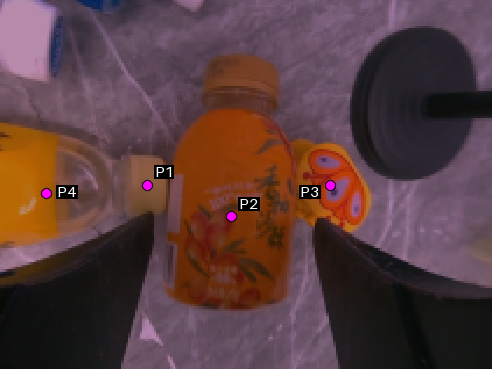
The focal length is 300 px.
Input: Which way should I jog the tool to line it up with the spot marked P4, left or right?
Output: Left.
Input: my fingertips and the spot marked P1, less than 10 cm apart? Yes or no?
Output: Yes.
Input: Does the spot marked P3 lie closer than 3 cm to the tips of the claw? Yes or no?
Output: No.
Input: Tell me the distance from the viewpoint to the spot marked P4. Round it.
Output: Roughly 11 cm.
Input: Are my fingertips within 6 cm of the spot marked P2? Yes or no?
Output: Yes.
